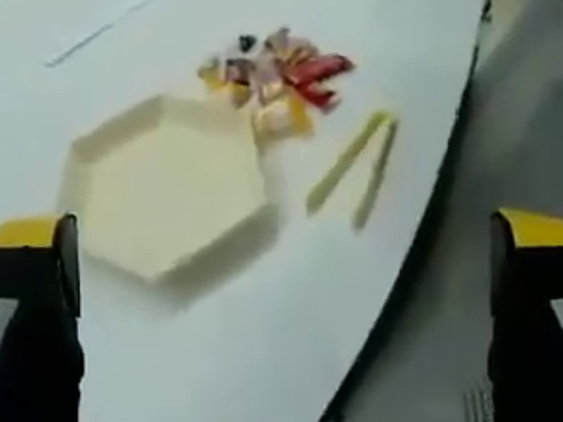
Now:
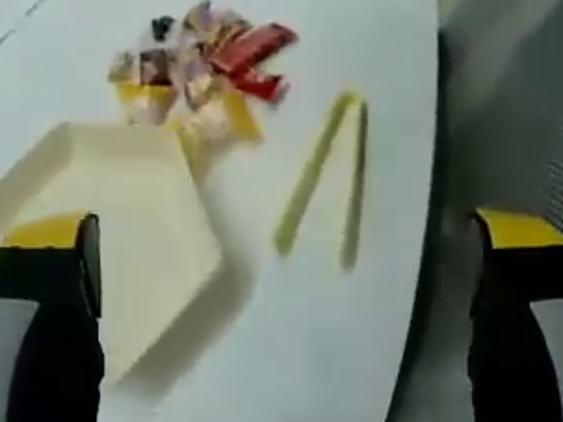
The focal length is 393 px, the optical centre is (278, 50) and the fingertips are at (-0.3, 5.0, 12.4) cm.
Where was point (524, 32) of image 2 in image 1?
[528, 94]
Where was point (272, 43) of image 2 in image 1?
[333, 67]
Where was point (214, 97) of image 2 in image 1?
[281, 99]
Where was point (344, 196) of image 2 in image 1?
[365, 180]
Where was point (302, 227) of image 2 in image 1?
[330, 198]
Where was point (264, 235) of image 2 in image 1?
[301, 198]
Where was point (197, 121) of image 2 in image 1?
[266, 114]
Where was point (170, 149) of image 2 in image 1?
[243, 128]
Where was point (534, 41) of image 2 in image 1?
[534, 103]
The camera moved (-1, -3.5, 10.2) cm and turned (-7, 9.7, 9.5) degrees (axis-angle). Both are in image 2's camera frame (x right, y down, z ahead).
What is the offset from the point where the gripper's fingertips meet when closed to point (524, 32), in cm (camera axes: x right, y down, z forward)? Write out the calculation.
In image 1: (528, 94)
Lens distortion: too large to triangulate
Estimated depth ≈ 26.5 cm
Right of the camera ≈ 19.4 cm
Down from the camera ≈ -1.4 cm
Offset = (right, down, depth) - fingertips = (19.4, -1.4, 26.5) - (-0.3, 5.0, 12.4) = (19.7, -6.4, 14.1) cm
Is that point where the fingertips would close? no
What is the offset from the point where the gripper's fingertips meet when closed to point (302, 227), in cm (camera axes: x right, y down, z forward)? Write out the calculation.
In image 1: (330, 198)
Lens distortion: large, but it mostly cancels out here
Without the rotation = (330, 198) rotated by (7, -9.7, -9.5) degrees = (281, 139)
Parallax in y = 139 - 227 = -88 px
Pixels from centre = 139 - 50 = 89 px
Depth = (focal length * move down - pixels from centre * move ahead) / parallax = (393 * (-3.5) - 89 * 10.2) / (-88) = (-1375.5 - 907.8) / (-88) = -2283.3 / (-88) = 25.9 cm
Right of the camera ≈ 1.7 cm
Down from the camera ≈ 12.7 cm
Offset = (right, down, depth) - fingertips = (1.7, 12.7, 25.9) - (-0.3, 5.0, 12.4) = (2.0, 7.7, 13.5) cm
Is that point where the fingertips would close? no
